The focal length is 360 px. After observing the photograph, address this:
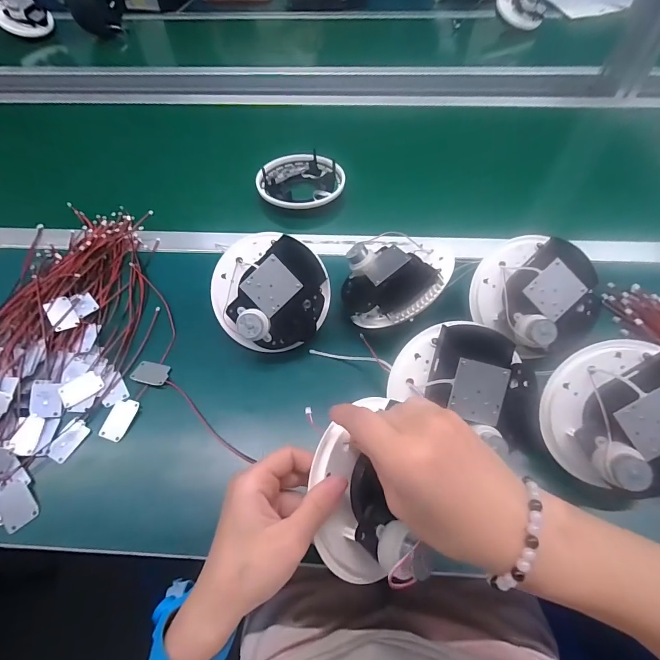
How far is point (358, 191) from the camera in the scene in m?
1.216

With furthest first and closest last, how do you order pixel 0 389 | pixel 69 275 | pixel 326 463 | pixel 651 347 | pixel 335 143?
pixel 335 143 > pixel 69 275 > pixel 0 389 > pixel 651 347 > pixel 326 463

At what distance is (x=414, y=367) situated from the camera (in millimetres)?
317

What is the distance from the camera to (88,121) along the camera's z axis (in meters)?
0.946

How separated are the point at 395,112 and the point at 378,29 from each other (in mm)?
577

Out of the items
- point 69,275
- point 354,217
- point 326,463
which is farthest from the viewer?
point 354,217

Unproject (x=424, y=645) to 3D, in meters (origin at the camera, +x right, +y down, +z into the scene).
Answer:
(0.088, 0.294, 0.338)

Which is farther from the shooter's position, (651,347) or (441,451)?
(651,347)

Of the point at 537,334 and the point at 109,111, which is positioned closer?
the point at 537,334

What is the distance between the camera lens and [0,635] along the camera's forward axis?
741 millimetres

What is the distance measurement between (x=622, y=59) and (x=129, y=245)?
986 millimetres

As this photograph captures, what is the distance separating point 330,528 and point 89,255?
45.0 cm

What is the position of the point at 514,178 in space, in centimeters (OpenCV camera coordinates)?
(51.2, -41.9, 100.5)

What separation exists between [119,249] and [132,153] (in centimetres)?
67.9

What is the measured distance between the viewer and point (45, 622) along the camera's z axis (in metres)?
0.808

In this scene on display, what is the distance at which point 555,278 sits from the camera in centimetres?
35.2

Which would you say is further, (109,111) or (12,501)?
(109,111)

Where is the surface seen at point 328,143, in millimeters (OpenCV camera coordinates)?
(-4, -578, 1128)

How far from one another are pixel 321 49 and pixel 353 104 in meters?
0.615

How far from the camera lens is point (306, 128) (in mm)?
1100

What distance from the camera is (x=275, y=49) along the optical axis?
57.34 inches

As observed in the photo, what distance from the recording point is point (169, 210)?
111.3 cm

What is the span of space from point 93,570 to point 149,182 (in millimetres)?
1044
